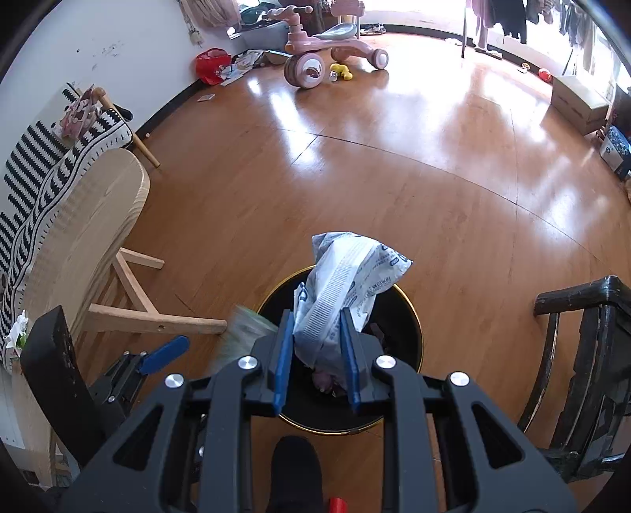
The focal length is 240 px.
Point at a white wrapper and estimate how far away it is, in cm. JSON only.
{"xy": [355, 268], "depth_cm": 13.1}
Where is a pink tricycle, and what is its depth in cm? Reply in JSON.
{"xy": [305, 70], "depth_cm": 99.2}
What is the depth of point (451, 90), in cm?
95.1
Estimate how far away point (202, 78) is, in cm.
150.0
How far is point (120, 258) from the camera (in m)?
0.529
